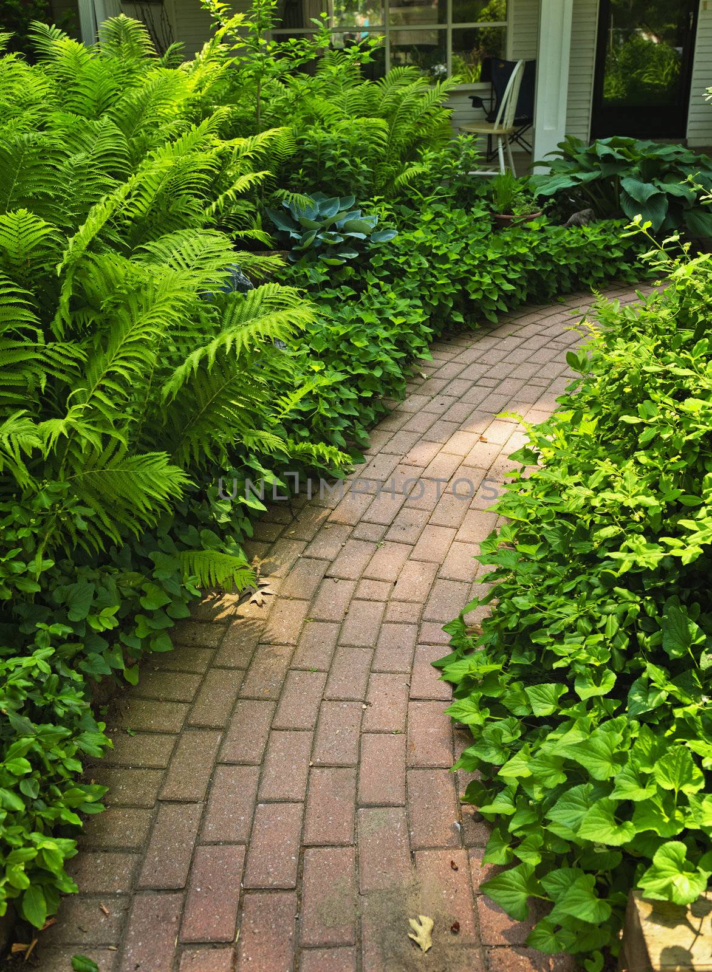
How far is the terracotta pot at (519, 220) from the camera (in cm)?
669.5
